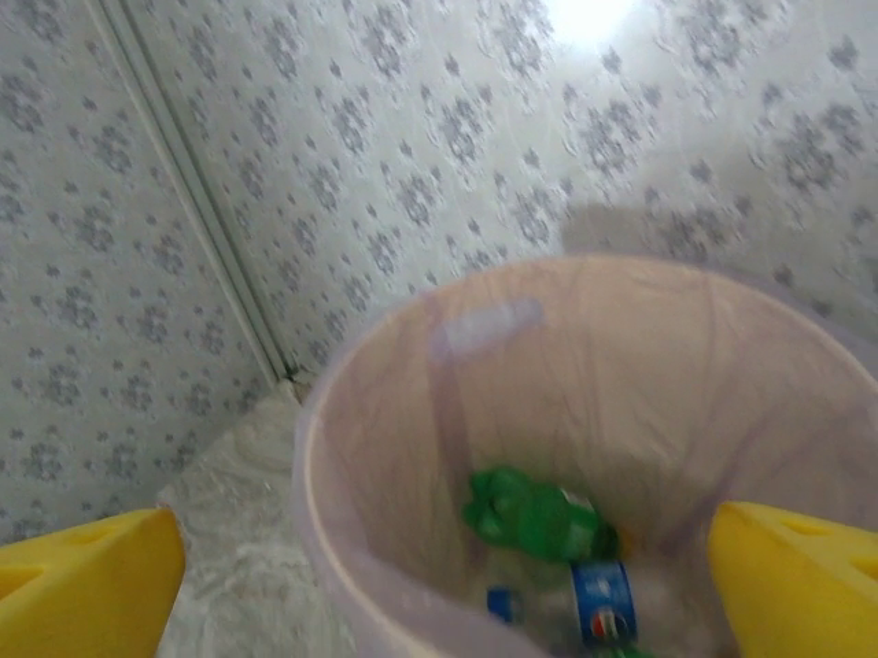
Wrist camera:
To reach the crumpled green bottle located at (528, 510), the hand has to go right.
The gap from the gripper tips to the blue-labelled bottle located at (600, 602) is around 357 mm.
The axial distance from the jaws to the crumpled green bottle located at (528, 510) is 254 mm.
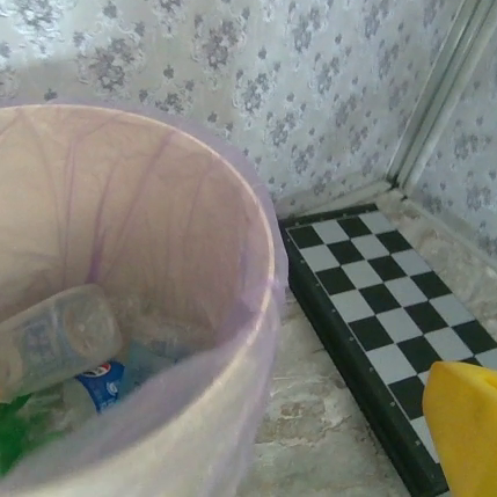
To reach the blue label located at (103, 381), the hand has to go left.
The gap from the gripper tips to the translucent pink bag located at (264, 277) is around 140 mm.
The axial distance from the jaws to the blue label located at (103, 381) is 206 mm.
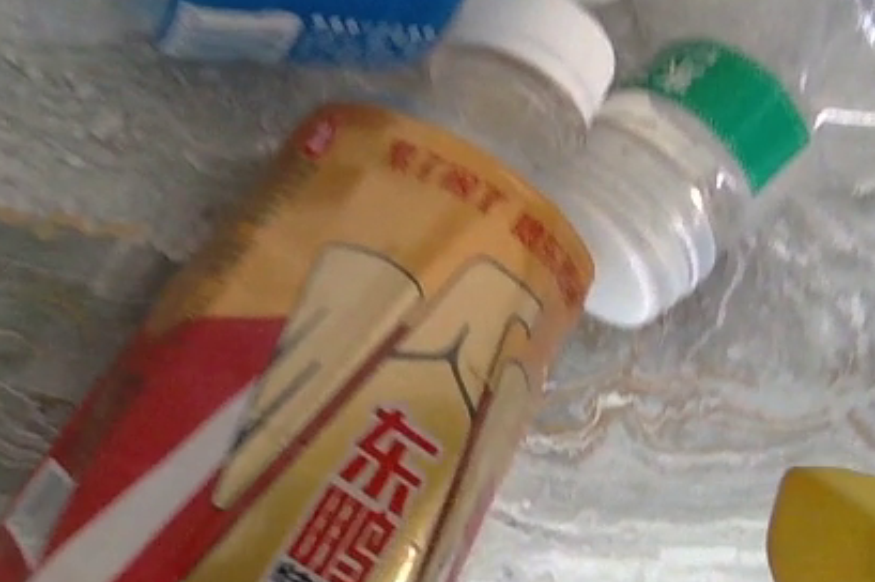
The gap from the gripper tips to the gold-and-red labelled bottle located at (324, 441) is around 14 mm.
